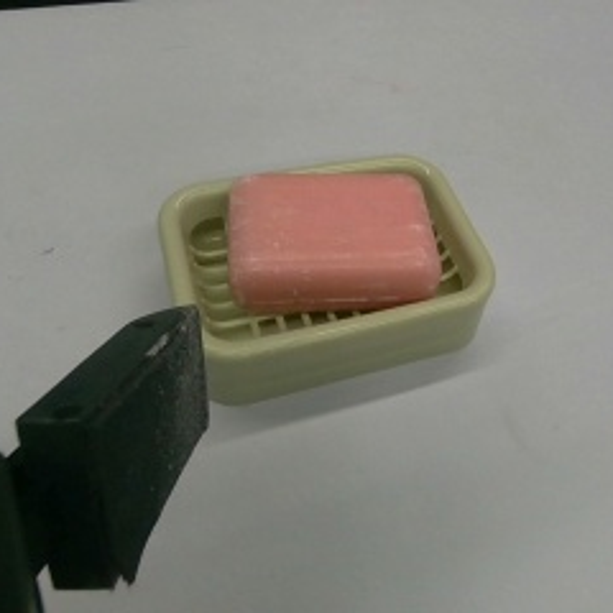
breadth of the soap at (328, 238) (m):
0.075
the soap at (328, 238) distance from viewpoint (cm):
20.1
